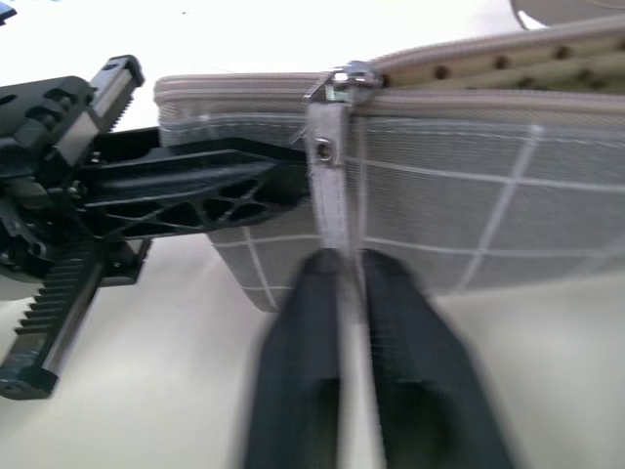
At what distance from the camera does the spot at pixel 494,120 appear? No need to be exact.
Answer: Roughly 9cm.
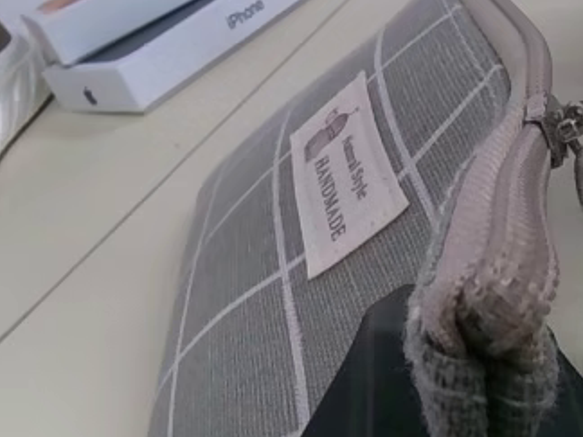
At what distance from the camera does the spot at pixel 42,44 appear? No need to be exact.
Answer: Roughly 42cm.
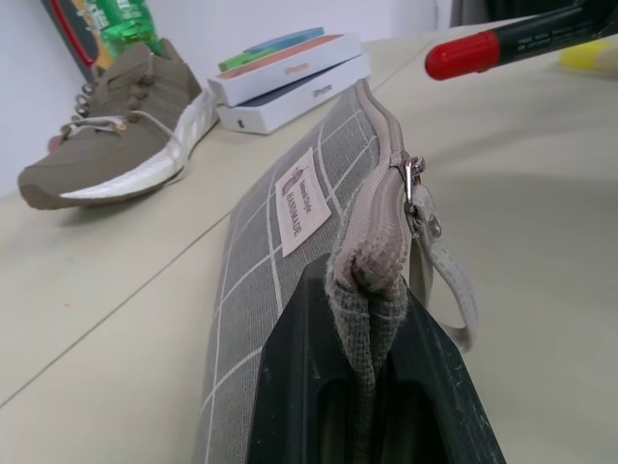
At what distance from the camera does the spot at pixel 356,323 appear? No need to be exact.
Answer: Roughly 6cm.
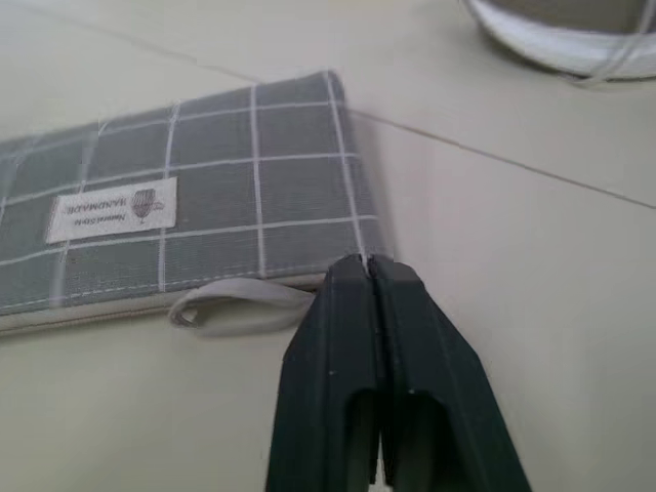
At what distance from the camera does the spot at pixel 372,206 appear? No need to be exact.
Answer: Roughly 16cm.
